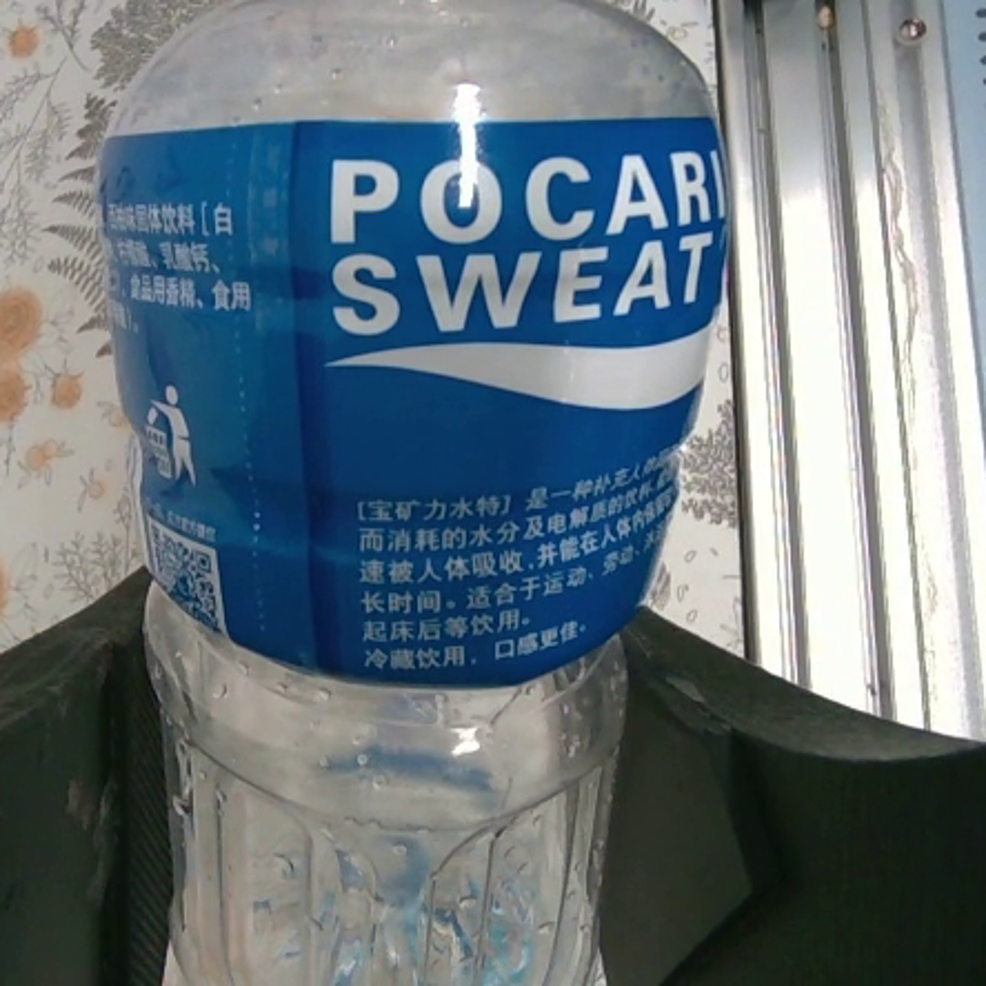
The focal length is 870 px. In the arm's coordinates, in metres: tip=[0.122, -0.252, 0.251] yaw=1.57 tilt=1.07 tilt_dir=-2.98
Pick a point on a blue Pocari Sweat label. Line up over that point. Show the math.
Blue Pocari Sweat label: pixel (414, 387)
Where the gripper would land: (378, 564)
Offset right in the picture ≈ 0.028 m
Offset up in the picture ≈ 0.008 m
Picture right, in the arm's axes = (cos(yaw), sin(yaw)) = (cos(1.57), sin(1.57)) = (0.001, 1.000)
Picture up, in the arm's axes = (-sin(yaw), cos(yaw)) = (-1.000, 0.001)
Move = offset right × picture right + offset up × picture up = 0.028 × (0.001, 1.000) + 0.008 × (-1.000, 0.001) = (-0.008, 0.028) m
Target = tip + move = (0.122, -0.252) + (-0.008, 0.028) = (0.114, -0.224) m
Distance to move = √((-0.008)² + 0.028²) = 0.029 m
Lined up to begin with (within 0.02 m)? 0.029 ≥ 0.02, so no
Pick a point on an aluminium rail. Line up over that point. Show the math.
Aluminium rail: pixel (880, 320)
Where the gripper would land: (378, 564)
Offset right in the picture ≈ 0.142 m
Offset up in the picture ≈ 0.112 m
Picture right, in the arm's axes = (cos(yaw), sin(yaw)) = (cos(1.57), sin(1.57)) = (0.001, 1.000)
Picture up, in the arm's axes = (-sin(yaw), cos(yaw)) = (-1.000, 0.001)
Move = offset right × picture right + offset up × picture up = 0.142 × (0.001, 1.000) + 0.112 × (-1.000, 0.001) = (-0.112, 0.142) m
Target = tip + move = (0.122, -0.252) + (-0.112, 0.142) = (0.010, -0.110) m
Distance to move = √((-0.112)² + 0.142²) = 0.181 m
Lined up to begin with (within 0.02 m)? 0.181 ≥ 0.02, so no
